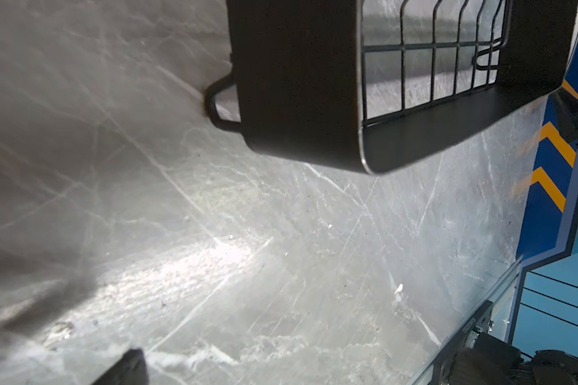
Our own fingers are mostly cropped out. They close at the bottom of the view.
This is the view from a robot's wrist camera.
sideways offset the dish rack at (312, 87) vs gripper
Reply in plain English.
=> Close to 0.003 m right.
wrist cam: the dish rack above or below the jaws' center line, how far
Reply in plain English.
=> I'd say 0.073 m up.
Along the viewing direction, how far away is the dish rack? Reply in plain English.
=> Approximately 0.078 m.
